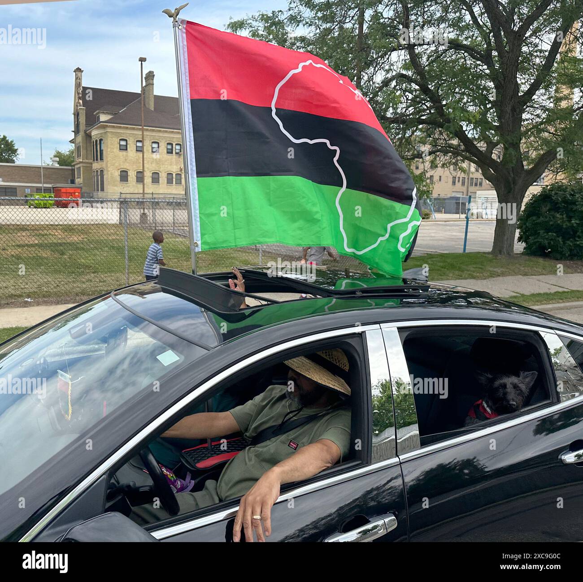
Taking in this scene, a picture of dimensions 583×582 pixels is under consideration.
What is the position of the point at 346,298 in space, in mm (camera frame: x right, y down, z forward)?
(264, 37, 2598)

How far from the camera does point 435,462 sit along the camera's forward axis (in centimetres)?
222

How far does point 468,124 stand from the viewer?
45.7 feet

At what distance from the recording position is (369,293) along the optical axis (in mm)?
2711

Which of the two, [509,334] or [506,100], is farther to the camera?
[506,100]

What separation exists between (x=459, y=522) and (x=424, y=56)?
14.7 metres

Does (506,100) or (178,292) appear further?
(506,100)

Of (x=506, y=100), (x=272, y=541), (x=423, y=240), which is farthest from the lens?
(x=423, y=240)

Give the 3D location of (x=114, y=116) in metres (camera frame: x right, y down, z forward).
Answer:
(-19.09, -18.85, 58.88)

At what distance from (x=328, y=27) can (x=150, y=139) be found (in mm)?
49095

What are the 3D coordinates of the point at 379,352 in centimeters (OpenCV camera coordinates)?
(36, 25, 222)

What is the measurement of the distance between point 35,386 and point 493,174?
57.3ft

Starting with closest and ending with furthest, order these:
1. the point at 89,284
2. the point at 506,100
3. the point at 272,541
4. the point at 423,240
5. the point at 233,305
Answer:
the point at 272,541
the point at 233,305
the point at 89,284
the point at 506,100
the point at 423,240

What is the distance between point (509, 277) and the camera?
48.0ft

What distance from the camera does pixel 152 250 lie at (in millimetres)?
10062

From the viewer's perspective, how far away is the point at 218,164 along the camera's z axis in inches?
134

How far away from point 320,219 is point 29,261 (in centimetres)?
1304

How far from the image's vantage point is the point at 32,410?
2.16 meters

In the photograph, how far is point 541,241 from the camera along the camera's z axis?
1809cm

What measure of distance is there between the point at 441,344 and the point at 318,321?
1.34 metres

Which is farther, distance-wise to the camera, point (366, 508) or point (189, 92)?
point (189, 92)

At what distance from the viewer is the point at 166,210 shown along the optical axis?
3341 cm

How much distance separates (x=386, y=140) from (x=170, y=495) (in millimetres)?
2839
